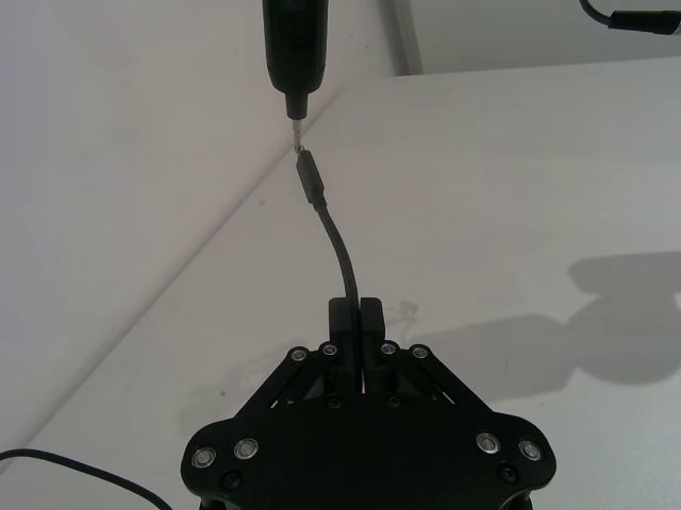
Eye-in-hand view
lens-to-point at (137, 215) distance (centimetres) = 48
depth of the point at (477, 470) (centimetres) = 10
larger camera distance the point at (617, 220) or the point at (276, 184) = point at (276, 184)
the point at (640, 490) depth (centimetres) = 25
